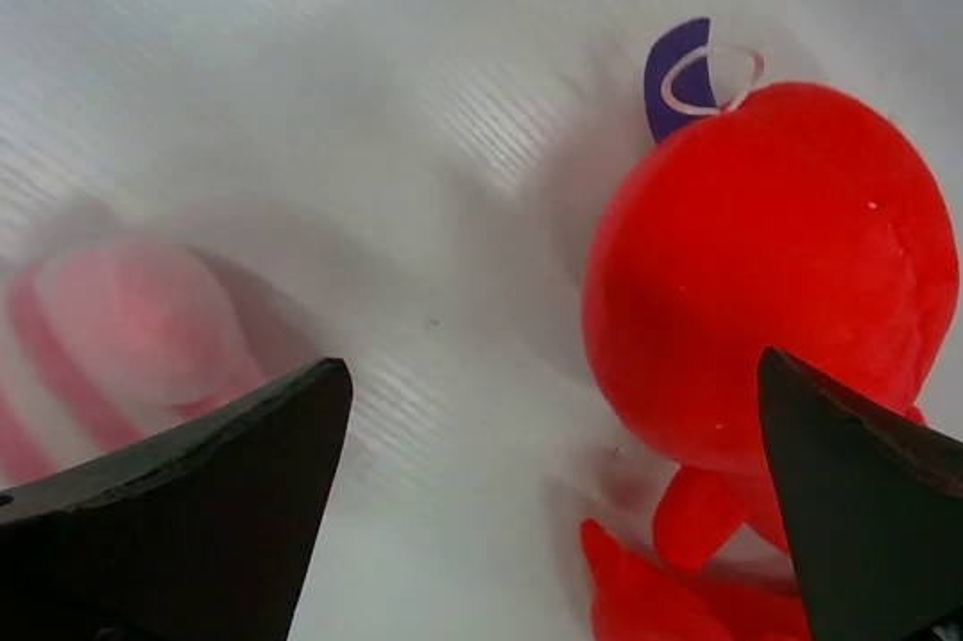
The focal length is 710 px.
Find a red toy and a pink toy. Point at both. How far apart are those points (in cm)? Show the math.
Red toy: pixel (784, 222), depth ≈ 17.5 cm
Pink toy: pixel (120, 335), depth ≈ 16.6 cm
Offset across the image ≈ 16.2 cm
Depth offset = 17.5 - 16.6 = 0.9 cm
Straight-line distance = √(offset across the image² + depth offset²) = √(16.2² + 0.9²) = 16.2 cm
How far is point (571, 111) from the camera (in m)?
0.247
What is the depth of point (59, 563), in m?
0.066
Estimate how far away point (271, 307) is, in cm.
23.6
